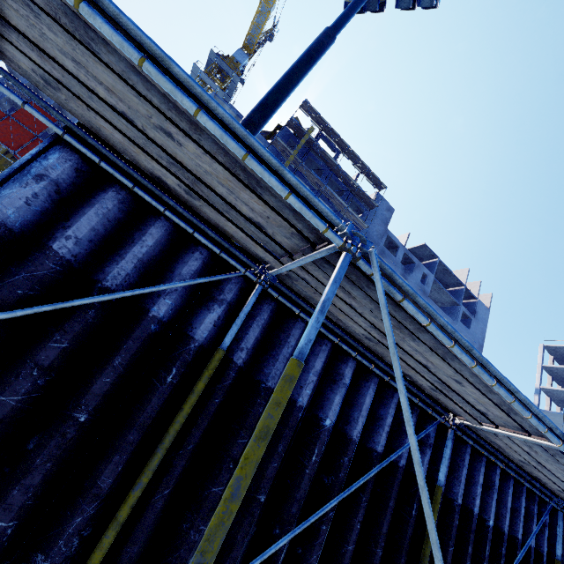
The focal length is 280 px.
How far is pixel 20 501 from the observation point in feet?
7.07

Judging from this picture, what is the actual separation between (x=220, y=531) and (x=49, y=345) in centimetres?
210

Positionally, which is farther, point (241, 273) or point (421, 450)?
point (421, 450)

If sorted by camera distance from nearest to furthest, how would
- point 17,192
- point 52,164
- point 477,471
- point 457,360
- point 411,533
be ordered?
1. point 17,192
2. point 52,164
3. point 457,360
4. point 411,533
5. point 477,471

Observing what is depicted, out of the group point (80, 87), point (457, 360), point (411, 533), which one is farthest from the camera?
point (411, 533)

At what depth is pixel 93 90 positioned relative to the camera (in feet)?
7.05

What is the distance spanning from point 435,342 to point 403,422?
84.4 inches

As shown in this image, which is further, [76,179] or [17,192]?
[76,179]

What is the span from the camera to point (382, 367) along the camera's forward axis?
4.05 meters

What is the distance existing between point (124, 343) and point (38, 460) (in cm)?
104

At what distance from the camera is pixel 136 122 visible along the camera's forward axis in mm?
2236

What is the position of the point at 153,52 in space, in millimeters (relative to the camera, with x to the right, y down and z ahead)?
(-707, -1266, 1556)

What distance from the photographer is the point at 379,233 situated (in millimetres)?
40500

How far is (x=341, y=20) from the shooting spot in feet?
20.7

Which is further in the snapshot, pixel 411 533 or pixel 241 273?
pixel 411 533

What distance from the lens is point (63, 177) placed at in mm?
2664

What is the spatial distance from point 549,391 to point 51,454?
6781 centimetres

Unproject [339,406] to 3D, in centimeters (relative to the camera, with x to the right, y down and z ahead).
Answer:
(77, 167, 378)

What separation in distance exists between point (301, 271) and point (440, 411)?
11.6ft

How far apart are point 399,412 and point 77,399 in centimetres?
422

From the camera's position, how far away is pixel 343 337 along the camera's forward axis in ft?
12.4

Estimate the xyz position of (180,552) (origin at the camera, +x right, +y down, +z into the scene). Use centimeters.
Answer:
(-94, 250, 261)

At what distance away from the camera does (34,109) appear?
250 centimetres
